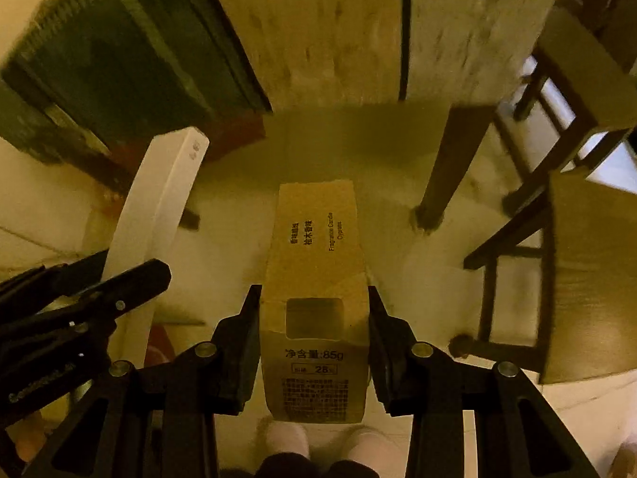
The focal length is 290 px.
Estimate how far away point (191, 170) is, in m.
0.164
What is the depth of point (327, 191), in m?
0.150
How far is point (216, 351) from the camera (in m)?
0.077
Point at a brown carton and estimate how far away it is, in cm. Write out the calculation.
Location: (316, 289)
Edge pixels: (260, 302), (367, 302)
Apparent size = 367 − 260 = 107 px
Physical size ≈ 4.0 cm
Distance from the camera = focal length × physical size / apparent size = 290 × 4.0 / 107 = 10.8 cm
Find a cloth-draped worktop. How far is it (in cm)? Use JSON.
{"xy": [318, 5], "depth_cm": 16.0}
